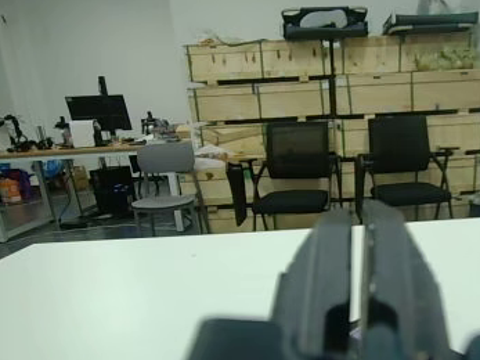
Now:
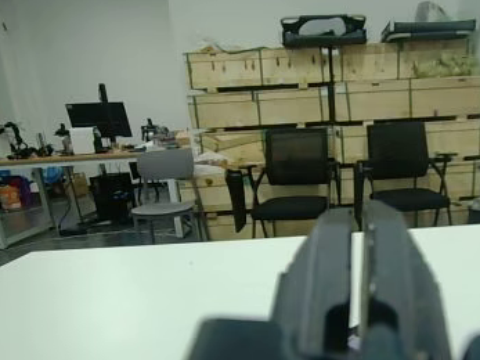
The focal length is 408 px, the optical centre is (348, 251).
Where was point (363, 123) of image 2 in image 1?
[364, 117]
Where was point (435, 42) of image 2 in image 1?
[436, 35]
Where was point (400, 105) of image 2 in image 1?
[401, 99]
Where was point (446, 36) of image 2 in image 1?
[447, 29]
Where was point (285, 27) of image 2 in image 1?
[286, 19]
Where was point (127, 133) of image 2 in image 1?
[127, 126]
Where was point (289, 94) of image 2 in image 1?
[290, 87]
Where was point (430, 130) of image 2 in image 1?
[432, 124]
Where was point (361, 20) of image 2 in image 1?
[363, 12]
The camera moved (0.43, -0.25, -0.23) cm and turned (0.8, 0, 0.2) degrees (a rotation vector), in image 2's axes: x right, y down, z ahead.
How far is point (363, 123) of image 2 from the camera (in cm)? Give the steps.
Same point in image 1: (364, 117)
Lens distortion: small
With the camera's turn undone = (364, 117) rotated by (-0.8, 0, -0.2) degrees = (363, 123)
Shift in x = 363 - 363 = 0 px, too small to triangulate
Depth ≈ 275.5 cm
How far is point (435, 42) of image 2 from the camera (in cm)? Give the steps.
Same point in image 1: (436, 35)
Lens distortion: small
With the camera's turn undone = (436, 35) rotated by (-0.8, 0, -0.2) degrees = (435, 42)
Shift in x = 435 - 435 = 0 px, too small to triangulate
Depth ≈ 265.5 cm
